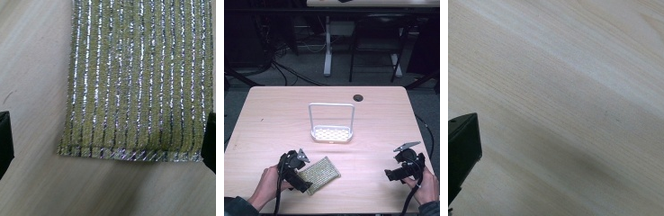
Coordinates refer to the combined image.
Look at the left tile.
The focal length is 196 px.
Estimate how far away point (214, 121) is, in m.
0.078
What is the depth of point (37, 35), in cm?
13.3
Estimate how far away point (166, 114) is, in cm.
12.5
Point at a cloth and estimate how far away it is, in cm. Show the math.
Pixel: (138, 81)
Opposite edges: (68, 77), (212, 81)
Span in the image = √((212 - 68)² + (81 - 77)²) = 144 px
Actual span ≈ 9.5 cm
Depth = focal length × actual span / span in the image = 196 × 9.5 / 144 = 12.9 cm
